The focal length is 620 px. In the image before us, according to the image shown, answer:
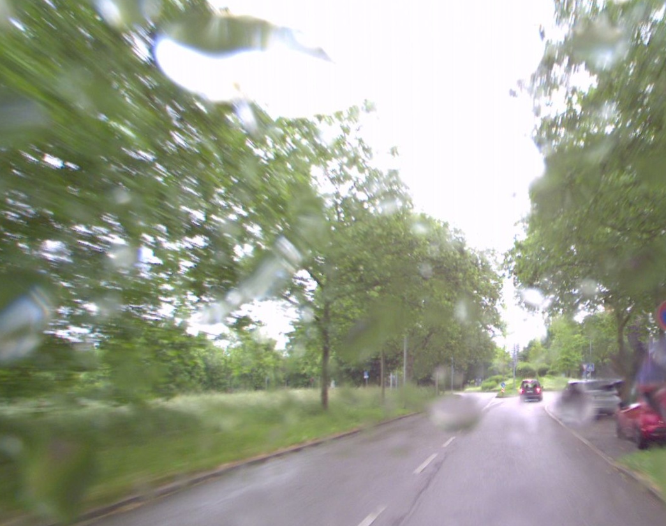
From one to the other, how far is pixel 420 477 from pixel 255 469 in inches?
155

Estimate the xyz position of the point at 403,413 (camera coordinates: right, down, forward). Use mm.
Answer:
(3454, 7174, 29578)

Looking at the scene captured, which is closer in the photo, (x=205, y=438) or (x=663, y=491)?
(x=663, y=491)

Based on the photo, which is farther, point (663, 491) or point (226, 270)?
point (226, 270)

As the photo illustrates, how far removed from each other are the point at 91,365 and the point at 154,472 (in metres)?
1.89

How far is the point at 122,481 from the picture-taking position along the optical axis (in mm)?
9342

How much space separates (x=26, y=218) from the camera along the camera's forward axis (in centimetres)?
763

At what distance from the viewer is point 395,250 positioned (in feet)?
83.9

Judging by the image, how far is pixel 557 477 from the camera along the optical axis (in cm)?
874

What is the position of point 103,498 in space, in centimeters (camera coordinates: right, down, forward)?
(-283, 298, 838)

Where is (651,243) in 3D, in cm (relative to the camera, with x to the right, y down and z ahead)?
(1165, -88, 2124)

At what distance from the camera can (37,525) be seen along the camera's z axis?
7185 mm

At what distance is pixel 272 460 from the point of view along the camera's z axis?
42.9 feet

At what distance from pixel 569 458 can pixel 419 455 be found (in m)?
3.39

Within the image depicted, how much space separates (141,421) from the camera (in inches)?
638

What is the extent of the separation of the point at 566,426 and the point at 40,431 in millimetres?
14072

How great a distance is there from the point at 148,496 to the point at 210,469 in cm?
217

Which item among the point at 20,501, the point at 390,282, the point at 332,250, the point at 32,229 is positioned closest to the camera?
the point at 20,501

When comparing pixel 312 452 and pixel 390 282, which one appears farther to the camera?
pixel 390 282

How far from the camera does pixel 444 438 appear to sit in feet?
54.7

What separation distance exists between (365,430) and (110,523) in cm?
1486

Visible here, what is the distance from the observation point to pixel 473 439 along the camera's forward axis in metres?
15.6

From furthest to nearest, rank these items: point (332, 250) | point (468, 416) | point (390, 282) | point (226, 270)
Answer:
point (468, 416) > point (390, 282) > point (332, 250) > point (226, 270)
